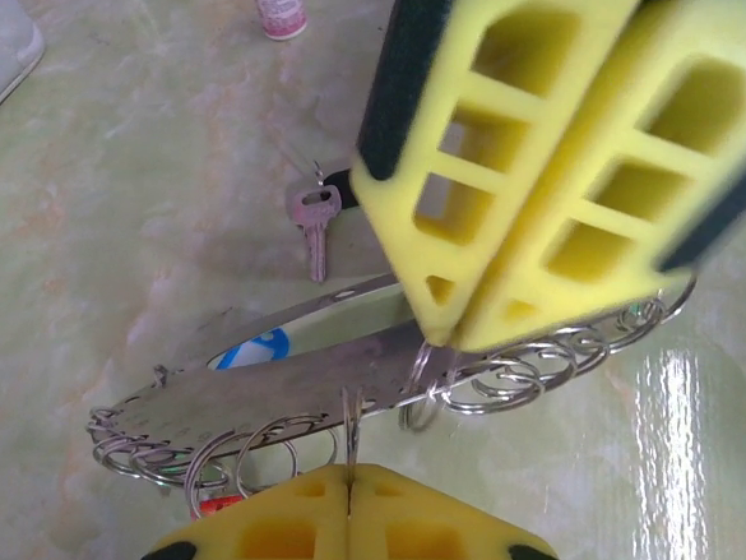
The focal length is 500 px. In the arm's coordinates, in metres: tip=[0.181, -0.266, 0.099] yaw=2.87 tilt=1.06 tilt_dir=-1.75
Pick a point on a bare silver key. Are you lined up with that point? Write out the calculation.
Bare silver key: at (311, 207)
Going straight down, the gripper lands at: (393, 521)
Offset right in the picture ≈ -0.034 m
Offset up in the picture ≈ 0.140 m
Picture right, in the arm's axes = (cos(yaw), sin(yaw)) = (cos(2.87), sin(2.87)) = (-0.963, 0.268)
Picture up, in the arm's axes = (-sin(yaw), cos(yaw)) = (-0.268, -0.963)
Move = offset right × picture right + offset up × picture up = -0.034 × (-0.963, 0.268) + 0.140 × (-0.268, -0.963) = (-0.005, -0.144) m
Target = tip + move = (0.181, -0.266) + (-0.005, -0.144) = (0.176, -0.410) m
Length of the move = √((-0.005)² + (-0.144)²) = 0.144 m
Lined up (within 0.02 m)? 0.144 ≥ 0.02, so no
